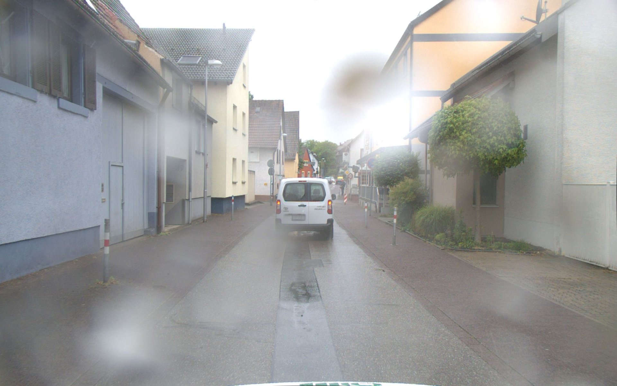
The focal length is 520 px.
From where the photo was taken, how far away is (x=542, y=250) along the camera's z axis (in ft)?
42.2

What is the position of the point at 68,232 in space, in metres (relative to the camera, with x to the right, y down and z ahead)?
(-4.50, 0.75, 9.54)

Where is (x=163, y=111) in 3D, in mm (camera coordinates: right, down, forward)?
(-4742, -2360, 16348)

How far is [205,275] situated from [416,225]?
1038 centimetres

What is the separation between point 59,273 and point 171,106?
9.47 m

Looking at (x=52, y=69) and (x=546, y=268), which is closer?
(x=52, y=69)

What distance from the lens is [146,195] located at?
1549 centimetres

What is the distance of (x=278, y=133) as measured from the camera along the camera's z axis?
170 ft

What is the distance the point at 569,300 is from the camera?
7.16 m

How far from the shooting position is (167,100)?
1594 centimetres

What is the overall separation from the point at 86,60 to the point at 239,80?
19636mm

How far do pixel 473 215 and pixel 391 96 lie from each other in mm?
19880

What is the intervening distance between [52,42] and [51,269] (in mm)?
3629

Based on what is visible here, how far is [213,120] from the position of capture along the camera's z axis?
2412 centimetres

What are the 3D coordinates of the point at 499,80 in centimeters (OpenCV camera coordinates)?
(571, -320, 1591)

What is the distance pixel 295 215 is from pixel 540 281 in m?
7.74

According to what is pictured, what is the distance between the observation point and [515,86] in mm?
15442

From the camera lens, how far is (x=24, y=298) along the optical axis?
6.78 m

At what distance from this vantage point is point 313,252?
12.8 metres

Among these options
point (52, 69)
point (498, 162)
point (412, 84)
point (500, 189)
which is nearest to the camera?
point (52, 69)

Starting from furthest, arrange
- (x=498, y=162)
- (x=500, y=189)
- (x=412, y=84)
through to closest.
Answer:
(x=412, y=84), (x=500, y=189), (x=498, y=162)

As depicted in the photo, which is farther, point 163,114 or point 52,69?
point 163,114

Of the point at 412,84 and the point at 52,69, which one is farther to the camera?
the point at 412,84
